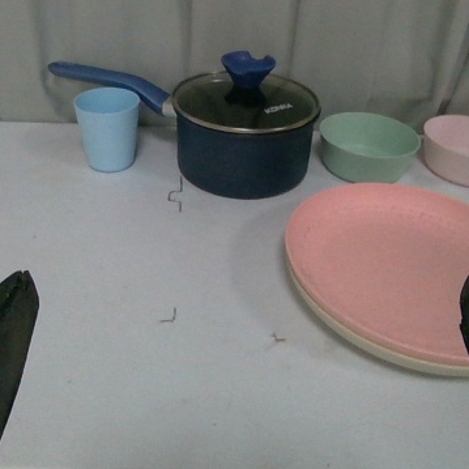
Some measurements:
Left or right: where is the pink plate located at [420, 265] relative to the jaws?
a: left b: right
b
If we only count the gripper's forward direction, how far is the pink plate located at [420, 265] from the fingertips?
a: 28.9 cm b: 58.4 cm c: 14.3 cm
a
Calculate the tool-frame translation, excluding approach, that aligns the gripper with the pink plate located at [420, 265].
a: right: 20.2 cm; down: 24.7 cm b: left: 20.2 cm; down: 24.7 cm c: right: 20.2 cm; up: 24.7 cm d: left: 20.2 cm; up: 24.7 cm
a
